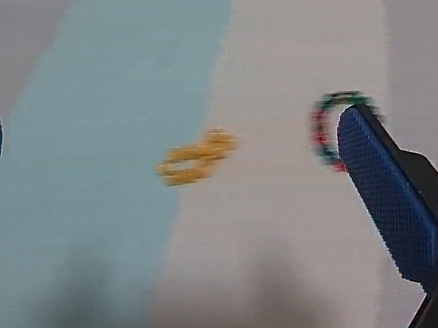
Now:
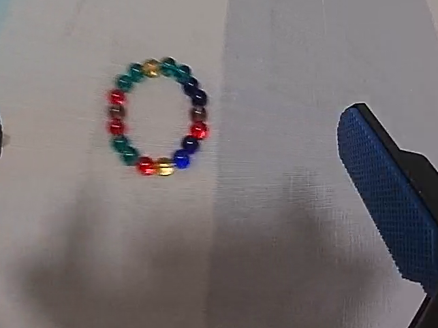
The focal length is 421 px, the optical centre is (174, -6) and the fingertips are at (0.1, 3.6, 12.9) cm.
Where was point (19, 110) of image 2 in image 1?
[242, 121]
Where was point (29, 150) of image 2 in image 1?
[252, 152]
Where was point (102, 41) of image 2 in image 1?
[303, 75]
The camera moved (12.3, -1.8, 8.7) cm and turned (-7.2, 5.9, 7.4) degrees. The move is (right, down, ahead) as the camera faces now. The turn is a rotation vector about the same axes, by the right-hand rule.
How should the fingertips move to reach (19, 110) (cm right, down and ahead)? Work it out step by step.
In image 1: (242, 121)
Lens distortion: too large to triangulate
Estimated depth ≈ 23.3 cm
Right of the camera ≈ -9.3 cm
Down from the camera ≈ 7.0 cm
From the fingertips = (right, down, depth) - fingertips = (-9.3, 7.0, 23.3) - (0.1, 3.6, 12.9) = (-9.4, 3.4, 10.4) cm
Between the fingers? no
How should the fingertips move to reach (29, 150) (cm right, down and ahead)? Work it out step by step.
In image 1: (252, 152)
Lens distortion: too large to triangulate
Estimated depth ≈ 21.8 cm
Right of the camera ≈ -8.2 cm
Down from the camera ≈ 8.9 cm
From the fingertips = (right, down, depth) - fingertips = (-8.2, 8.9, 21.8) - (0.1, 3.6, 12.9) = (-8.3, 5.3, 8.9) cm
Between the fingers? no
